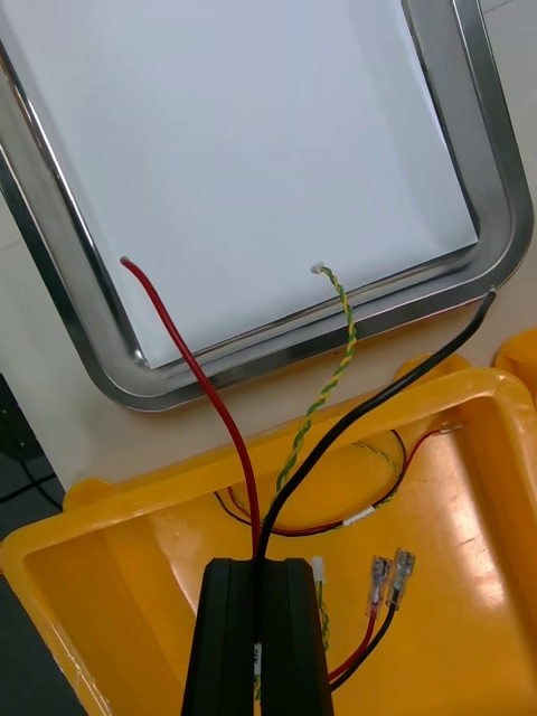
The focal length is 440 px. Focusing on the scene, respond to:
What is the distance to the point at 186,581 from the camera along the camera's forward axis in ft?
1.07

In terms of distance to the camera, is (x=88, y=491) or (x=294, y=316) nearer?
(x=294, y=316)

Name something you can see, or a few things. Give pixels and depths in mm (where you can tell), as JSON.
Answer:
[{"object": "metal tray", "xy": [492, 168], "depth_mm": 221}, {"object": "cables", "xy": [210, 389]}]

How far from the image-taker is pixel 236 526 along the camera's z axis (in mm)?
310

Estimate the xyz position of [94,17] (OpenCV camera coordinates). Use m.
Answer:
(-0.092, -0.190, 0.243)

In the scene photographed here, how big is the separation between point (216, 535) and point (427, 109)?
0.982ft

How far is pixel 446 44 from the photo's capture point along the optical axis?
217mm

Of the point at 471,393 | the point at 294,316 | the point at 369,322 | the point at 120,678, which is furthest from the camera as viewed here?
the point at 120,678

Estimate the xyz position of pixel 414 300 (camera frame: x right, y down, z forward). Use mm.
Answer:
(83, -31, 237)

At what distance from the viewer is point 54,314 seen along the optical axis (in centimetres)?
29.1

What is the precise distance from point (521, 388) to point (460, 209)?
0.11 m

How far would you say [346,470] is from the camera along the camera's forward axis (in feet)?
0.96

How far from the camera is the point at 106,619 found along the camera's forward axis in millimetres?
298

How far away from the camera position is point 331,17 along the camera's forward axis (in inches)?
9.17

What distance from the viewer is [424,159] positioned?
0.801 feet

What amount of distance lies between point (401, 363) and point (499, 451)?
7.4 cm

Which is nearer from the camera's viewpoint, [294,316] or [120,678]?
[294,316]

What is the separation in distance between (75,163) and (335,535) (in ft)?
0.96
